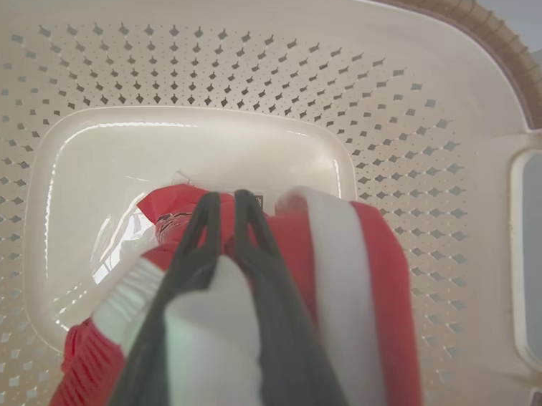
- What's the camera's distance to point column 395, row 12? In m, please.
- I'd say 0.168 metres.
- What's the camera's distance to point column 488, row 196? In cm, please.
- It's about 21.0 centimetres away.
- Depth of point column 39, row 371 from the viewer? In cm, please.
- Somewhere near 21.0 centimetres.
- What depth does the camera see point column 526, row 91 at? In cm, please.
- Depth: 17.7 centimetres.
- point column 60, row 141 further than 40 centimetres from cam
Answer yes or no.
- No.
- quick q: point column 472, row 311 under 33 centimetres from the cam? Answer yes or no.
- Yes.
